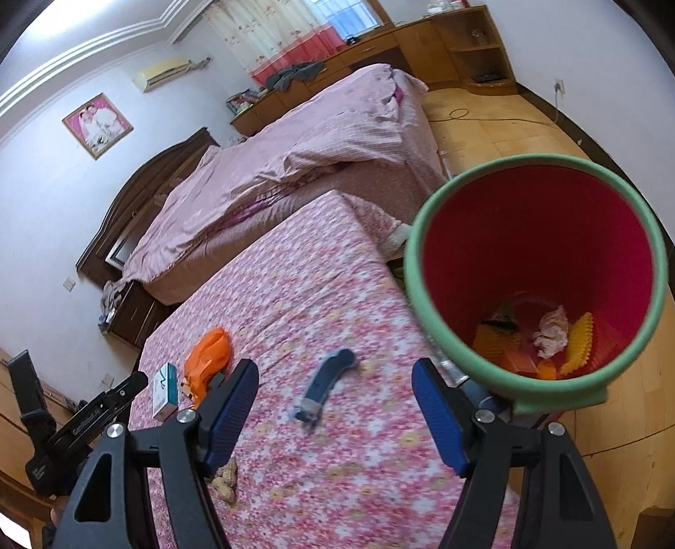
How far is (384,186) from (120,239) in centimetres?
213.1

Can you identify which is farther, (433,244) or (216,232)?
(216,232)

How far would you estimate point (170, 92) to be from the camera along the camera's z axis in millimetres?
2193

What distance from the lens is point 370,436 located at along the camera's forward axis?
0.16 meters

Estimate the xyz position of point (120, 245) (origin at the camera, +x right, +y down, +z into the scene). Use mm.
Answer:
(-1757, -274, 1665)

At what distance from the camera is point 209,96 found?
2716 mm

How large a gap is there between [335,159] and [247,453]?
68.7 centimetres

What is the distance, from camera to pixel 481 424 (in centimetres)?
6.6

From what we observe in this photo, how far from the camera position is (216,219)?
1014 mm

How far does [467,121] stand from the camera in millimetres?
1495

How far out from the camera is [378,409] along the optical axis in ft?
0.58

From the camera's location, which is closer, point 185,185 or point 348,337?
point 348,337

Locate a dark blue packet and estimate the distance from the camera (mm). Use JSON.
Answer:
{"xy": [324, 388], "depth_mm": 206}

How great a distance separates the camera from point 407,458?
5.53 inches

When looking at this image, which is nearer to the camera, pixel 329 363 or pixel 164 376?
pixel 329 363

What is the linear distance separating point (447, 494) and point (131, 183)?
271.4 centimetres

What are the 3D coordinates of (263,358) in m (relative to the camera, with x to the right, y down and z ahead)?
(-0.080, 0.090, 0.272)

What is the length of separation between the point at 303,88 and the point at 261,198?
246.8 centimetres
